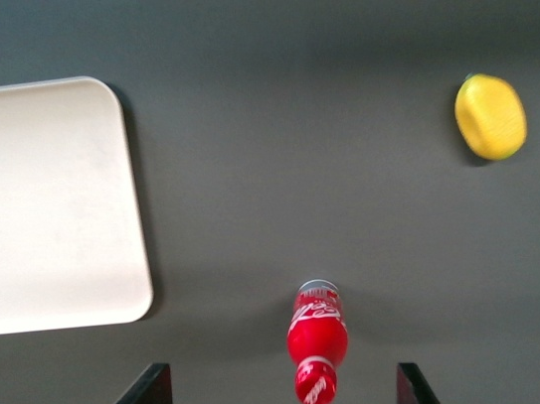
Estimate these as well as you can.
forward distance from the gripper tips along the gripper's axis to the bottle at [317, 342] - 11.0 cm
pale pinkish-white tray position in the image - [51, 199]
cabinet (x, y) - cabinet not visible
